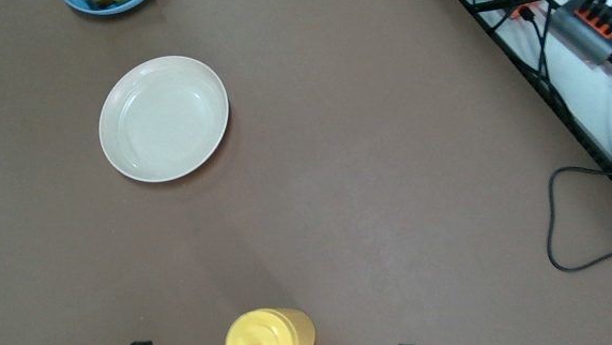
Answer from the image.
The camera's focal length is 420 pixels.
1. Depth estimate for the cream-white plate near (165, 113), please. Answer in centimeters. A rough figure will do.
I'd say 62 cm.
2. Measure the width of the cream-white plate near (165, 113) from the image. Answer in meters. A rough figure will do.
About 0.20 m.
